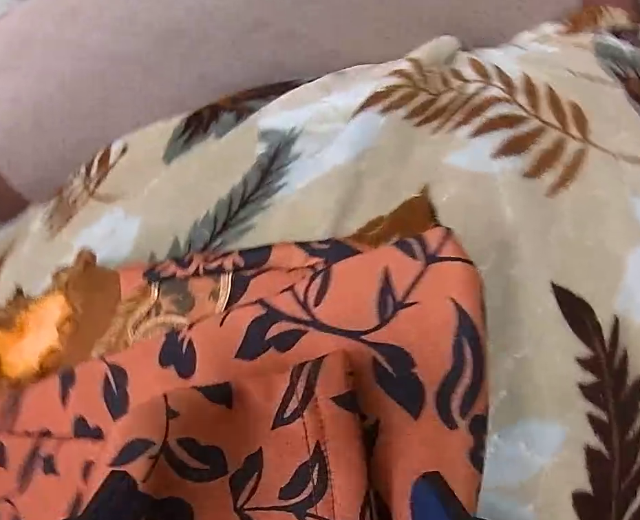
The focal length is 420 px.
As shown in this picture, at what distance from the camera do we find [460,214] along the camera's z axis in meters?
0.199

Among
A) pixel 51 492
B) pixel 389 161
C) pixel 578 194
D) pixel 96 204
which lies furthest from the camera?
pixel 96 204

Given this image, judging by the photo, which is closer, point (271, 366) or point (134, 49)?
point (271, 366)

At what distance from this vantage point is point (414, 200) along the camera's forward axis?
8.36 inches

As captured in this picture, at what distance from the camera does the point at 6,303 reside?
258 mm

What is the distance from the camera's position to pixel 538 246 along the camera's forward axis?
0.177 meters

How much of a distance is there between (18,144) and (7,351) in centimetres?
25.6

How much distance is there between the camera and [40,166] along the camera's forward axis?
0.376 meters

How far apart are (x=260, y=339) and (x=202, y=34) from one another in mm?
296

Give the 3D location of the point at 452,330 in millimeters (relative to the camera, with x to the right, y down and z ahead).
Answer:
(45, 22, 139)

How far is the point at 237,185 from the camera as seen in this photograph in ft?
0.865

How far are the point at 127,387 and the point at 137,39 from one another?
12.35 inches

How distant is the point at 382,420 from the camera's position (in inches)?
5.13

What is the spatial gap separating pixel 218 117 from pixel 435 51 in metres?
0.183

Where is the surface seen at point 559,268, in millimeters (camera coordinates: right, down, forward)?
(106, -2, 167)

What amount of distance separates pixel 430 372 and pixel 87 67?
0.391 m

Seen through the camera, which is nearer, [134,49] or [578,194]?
[578,194]

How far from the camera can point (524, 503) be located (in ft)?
0.391

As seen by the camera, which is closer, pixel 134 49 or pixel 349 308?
pixel 349 308

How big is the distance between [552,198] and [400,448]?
146 mm

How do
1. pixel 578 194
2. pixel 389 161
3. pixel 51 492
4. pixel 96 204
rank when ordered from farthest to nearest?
pixel 96 204, pixel 389 161, pixel 578 194, pixel 51 492

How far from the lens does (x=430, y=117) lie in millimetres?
248

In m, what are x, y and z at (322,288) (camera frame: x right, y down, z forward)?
(0.001, 0.011, 0.168)
